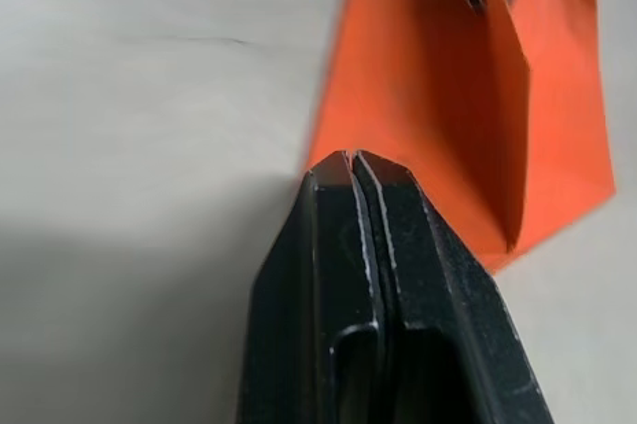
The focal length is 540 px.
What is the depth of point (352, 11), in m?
0.137
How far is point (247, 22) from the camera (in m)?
0.125
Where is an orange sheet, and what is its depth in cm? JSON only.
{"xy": [526, 168], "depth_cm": 11.3}
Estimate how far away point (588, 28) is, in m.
0.146
